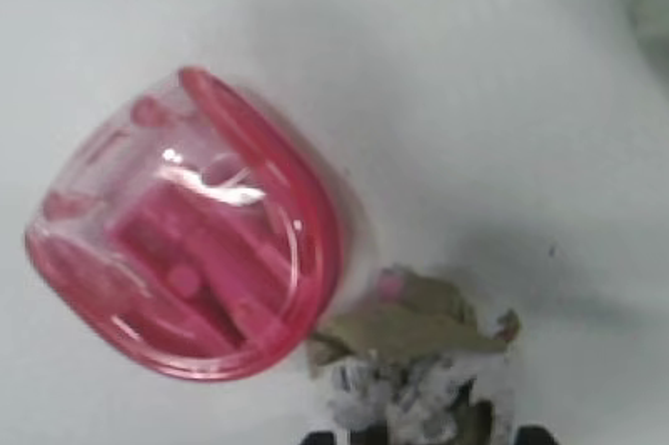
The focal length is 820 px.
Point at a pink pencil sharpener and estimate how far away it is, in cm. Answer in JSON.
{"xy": [191, 255], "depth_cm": 11.4}
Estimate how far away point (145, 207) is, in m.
0.11
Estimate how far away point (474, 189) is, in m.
0.13
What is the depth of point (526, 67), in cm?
12.3
